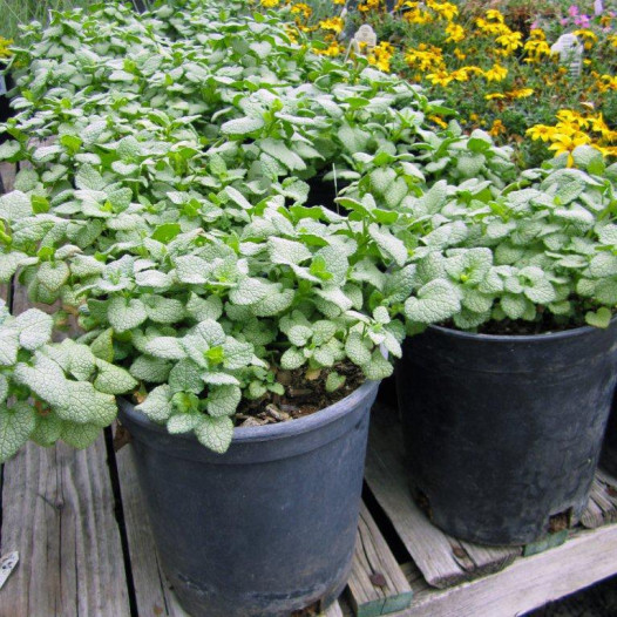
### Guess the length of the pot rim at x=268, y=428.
16.5 cm or so.

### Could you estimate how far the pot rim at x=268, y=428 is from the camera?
It's roughly 69.2 cm from the lens.

